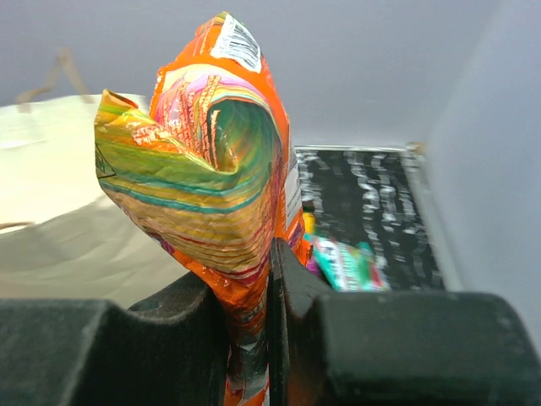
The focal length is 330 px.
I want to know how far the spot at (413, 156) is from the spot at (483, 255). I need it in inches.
roughly 12.0 in
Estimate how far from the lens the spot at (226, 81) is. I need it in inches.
roughly 3.9 in
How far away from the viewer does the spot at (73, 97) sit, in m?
roughly 0.396 m
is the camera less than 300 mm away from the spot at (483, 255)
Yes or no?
no
